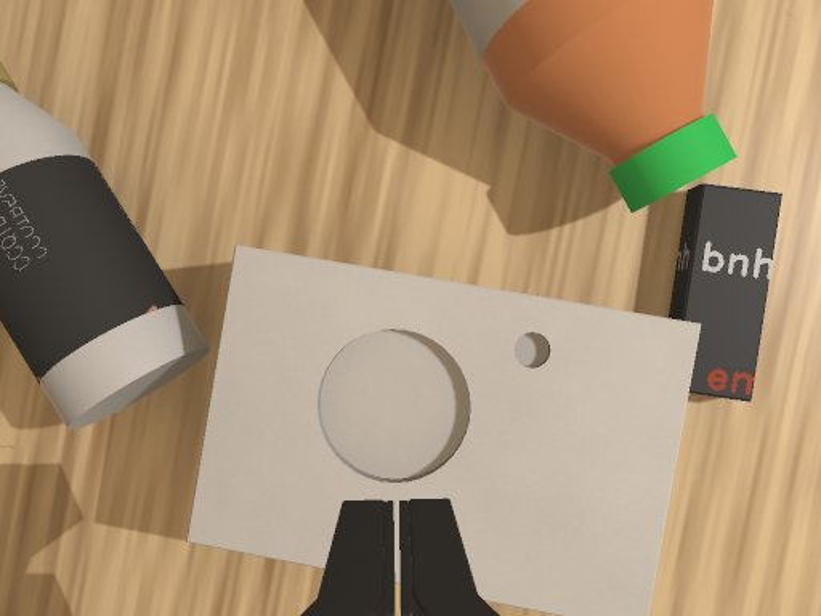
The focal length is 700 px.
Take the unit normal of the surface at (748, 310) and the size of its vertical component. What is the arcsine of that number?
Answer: 90 deg.
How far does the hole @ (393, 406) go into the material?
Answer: 0.4 cm.
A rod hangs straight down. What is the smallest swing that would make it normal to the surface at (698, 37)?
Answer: 51 deg.
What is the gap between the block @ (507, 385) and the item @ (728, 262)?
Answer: 0.6 cm.
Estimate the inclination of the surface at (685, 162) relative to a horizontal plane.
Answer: 7 deg.
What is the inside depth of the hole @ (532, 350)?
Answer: 0.4 cm.
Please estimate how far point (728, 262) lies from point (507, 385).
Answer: 8.1 cm.
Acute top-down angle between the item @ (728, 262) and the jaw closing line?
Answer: 81 deg.
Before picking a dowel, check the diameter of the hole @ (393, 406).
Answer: 3.9 cm.
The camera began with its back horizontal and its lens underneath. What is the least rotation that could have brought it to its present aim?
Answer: 4 deg.
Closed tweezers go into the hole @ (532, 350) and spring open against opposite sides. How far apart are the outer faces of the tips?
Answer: 0.9 cm.
